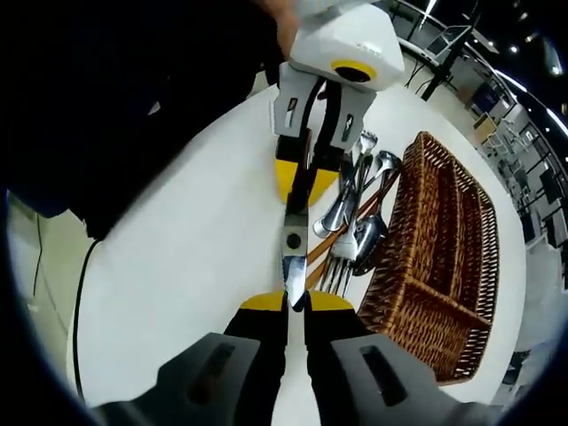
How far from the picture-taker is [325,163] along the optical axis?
0.564 ft

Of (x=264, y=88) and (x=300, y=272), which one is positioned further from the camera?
(x=264, y=88)

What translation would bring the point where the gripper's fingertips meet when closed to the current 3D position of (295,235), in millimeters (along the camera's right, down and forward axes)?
(-9, -34, 20)

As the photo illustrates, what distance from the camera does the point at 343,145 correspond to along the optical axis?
0.163 metres

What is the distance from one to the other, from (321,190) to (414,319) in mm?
192

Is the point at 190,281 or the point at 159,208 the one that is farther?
the point at 159,208

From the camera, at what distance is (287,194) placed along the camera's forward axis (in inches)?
7.17

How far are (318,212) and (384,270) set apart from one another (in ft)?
0.313

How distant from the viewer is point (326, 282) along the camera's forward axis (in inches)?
6.78

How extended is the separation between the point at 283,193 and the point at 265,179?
34 millimetres

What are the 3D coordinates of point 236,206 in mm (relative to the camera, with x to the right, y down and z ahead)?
(-59, -2, 190)

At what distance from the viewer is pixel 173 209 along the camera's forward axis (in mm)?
175

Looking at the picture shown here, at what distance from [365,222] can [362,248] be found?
0.098 feet

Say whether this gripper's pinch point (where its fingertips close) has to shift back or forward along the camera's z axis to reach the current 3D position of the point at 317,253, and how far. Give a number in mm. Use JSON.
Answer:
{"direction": "forward", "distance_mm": 54}

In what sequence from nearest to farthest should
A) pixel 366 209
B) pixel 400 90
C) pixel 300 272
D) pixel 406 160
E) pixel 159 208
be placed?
1. pixel 300 272
2. pixel 159 208
3. pixel 366 209
4. pixel 406 160
5. pixel 400 90

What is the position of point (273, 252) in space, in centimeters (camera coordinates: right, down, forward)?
(-1.9, 4.3, 17.8)

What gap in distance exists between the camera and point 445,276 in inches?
6.27

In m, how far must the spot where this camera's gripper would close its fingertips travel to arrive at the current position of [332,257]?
0.061

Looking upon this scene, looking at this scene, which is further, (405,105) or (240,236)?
(405,105)

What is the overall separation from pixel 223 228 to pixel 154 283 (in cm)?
9.7

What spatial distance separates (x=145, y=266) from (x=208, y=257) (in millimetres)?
76

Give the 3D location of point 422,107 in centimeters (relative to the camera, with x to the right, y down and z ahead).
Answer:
(41.3, -32.0, 42.7)

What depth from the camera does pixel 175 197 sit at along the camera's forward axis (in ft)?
0.592

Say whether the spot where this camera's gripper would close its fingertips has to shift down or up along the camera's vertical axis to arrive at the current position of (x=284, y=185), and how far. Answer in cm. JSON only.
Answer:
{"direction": "up", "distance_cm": 7.8}

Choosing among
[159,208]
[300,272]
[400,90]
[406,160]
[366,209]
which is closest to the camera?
[300,272]

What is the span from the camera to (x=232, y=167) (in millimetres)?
209

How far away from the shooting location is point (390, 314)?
11.8 centimetres
